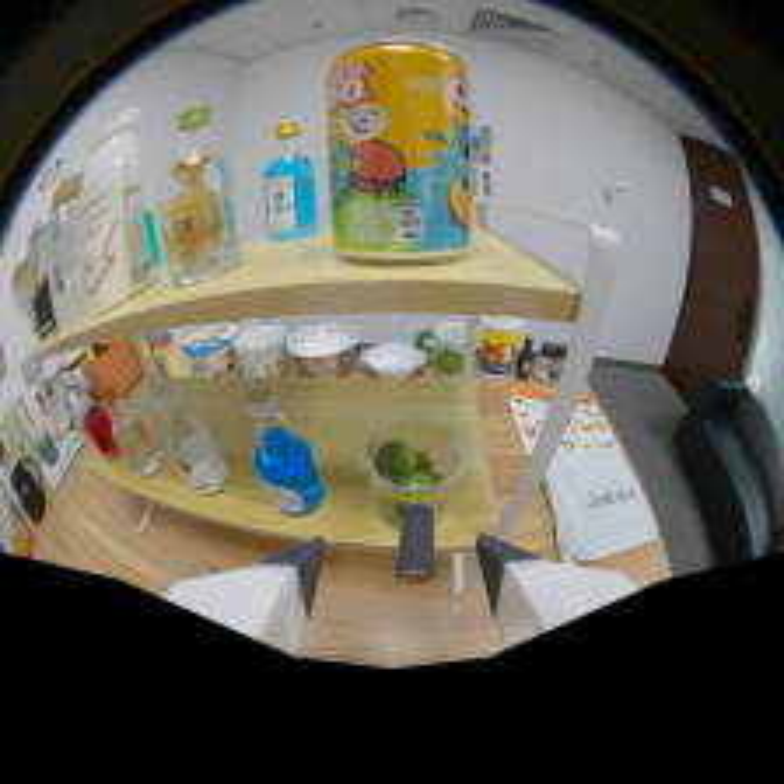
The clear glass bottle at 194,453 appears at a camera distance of 19 cm.
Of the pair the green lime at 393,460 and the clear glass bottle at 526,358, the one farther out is the clear glass bottle.
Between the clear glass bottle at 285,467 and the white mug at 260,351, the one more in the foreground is the clear glass bottle.
